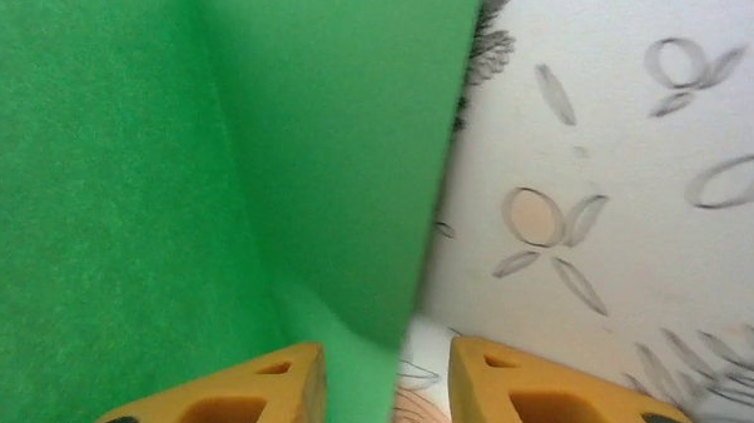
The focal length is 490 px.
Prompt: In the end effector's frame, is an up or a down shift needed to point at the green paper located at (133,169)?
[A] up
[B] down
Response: [A]

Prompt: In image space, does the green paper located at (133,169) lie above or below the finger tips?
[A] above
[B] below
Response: [A]

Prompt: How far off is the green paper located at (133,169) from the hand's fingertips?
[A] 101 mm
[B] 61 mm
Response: [B]

